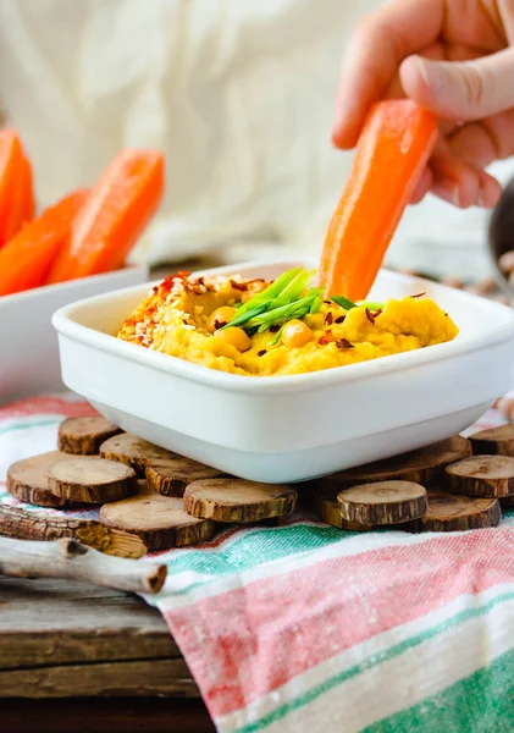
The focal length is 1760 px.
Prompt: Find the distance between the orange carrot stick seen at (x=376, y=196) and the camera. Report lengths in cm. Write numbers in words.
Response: Fifty-four centimetres.

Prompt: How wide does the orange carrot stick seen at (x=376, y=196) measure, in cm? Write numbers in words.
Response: Two centimetres.

